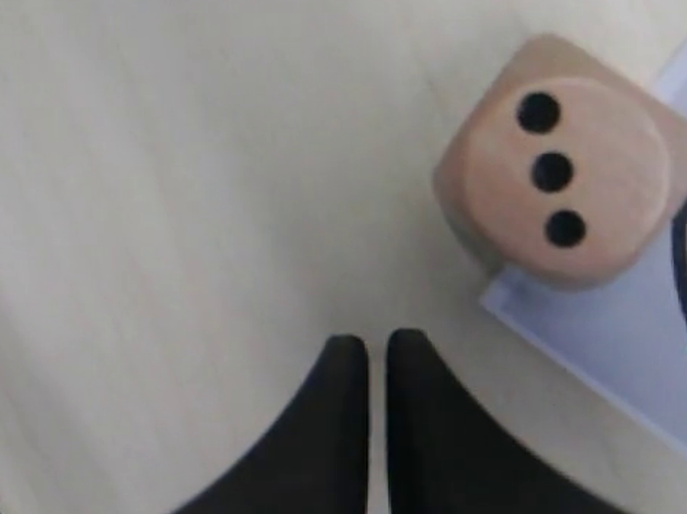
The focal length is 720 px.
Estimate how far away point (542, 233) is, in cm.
10.0
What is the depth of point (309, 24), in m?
0.131
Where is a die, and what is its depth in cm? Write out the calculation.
Location: (569, 167)
Endpoints: (470, 112), (652, 236)
Apparent size = √((652 − 470)² + (236 − 112)²) = 220 px
Real size ≈ 2.9 cm
Depth = focal length × real size / apparent size = 720 × 2.9 / 220 = 9.5 cm
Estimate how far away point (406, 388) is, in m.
0.094
